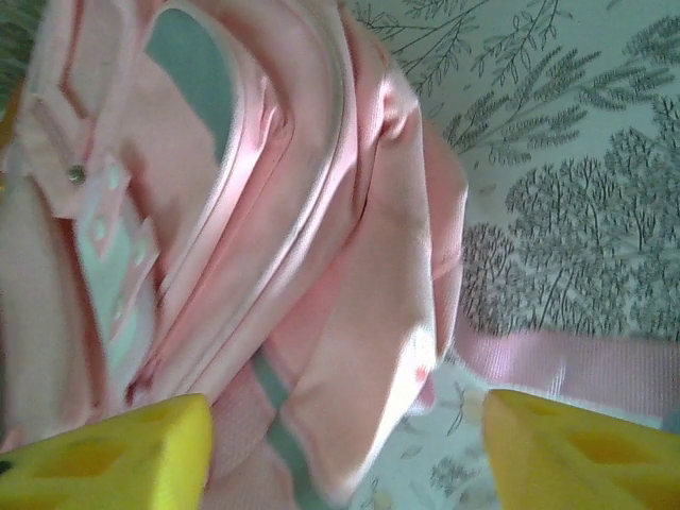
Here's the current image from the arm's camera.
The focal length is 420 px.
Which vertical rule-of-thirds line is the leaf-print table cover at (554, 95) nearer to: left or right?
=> Right.
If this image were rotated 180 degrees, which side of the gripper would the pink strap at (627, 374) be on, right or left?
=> Left.
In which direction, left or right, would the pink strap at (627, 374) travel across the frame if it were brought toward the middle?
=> Left.
